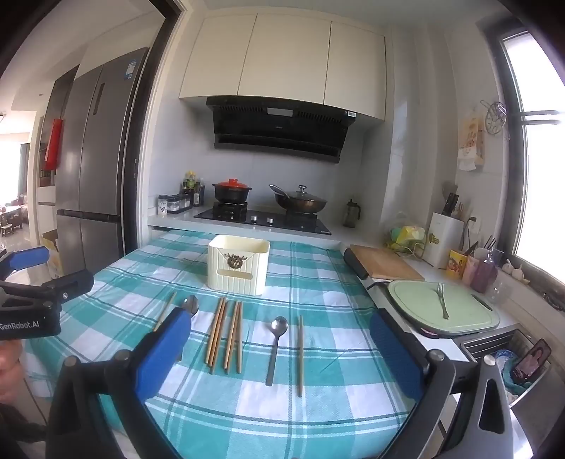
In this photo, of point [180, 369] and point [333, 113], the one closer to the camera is point [180, 369].
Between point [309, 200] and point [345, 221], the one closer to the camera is point [309, 200].
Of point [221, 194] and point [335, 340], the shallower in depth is point [335, 340].
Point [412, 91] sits 850 millimeters from the camera.
